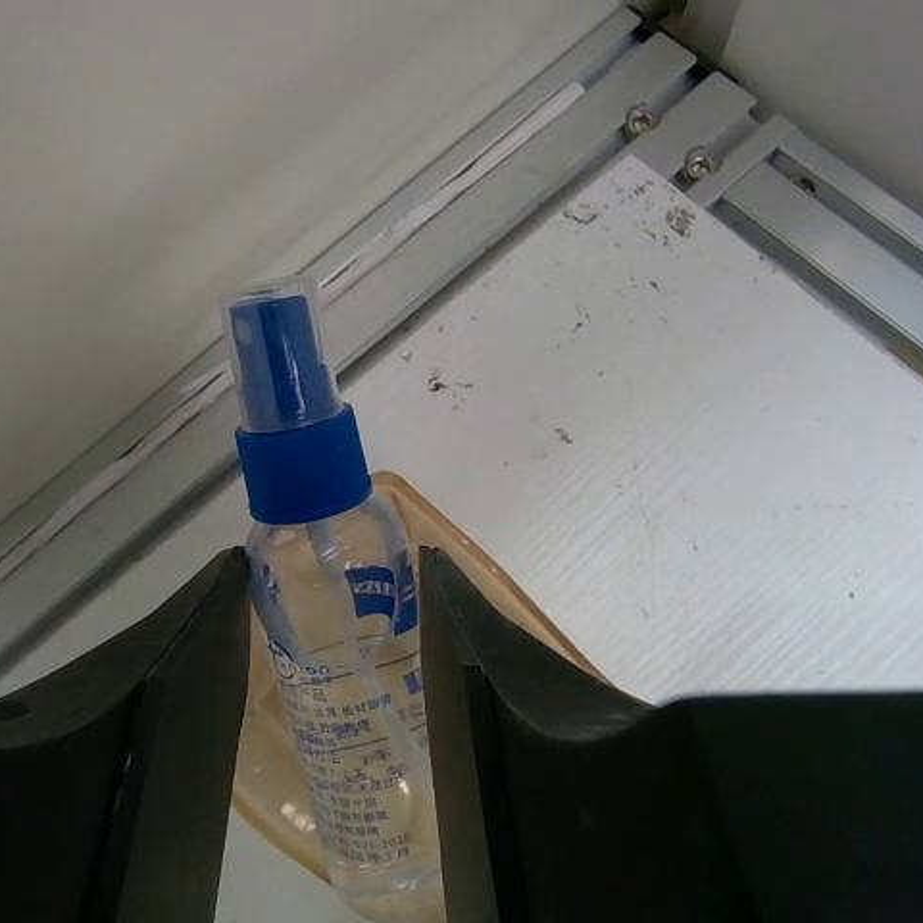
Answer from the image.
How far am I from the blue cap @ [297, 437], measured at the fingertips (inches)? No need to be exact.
approx. 1 inch
